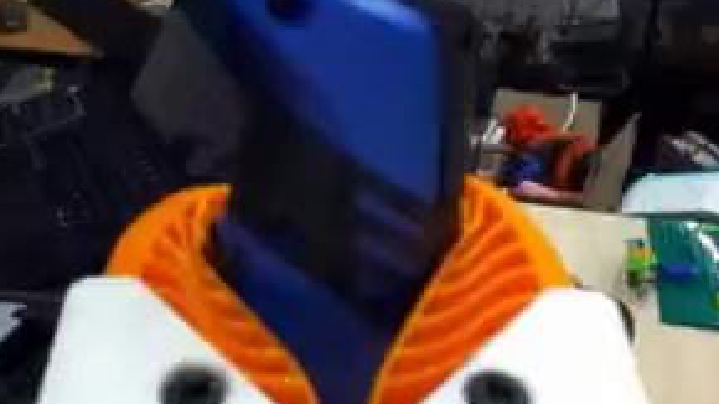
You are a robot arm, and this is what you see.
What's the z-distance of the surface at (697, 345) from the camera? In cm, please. 74.9 cm.
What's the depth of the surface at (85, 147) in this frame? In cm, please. 101.7 cm.
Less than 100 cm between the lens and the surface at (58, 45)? No.
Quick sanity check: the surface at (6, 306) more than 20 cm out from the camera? Yes.
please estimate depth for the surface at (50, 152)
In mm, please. 1021 mm.
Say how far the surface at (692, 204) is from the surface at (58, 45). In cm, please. 114.2 cm.
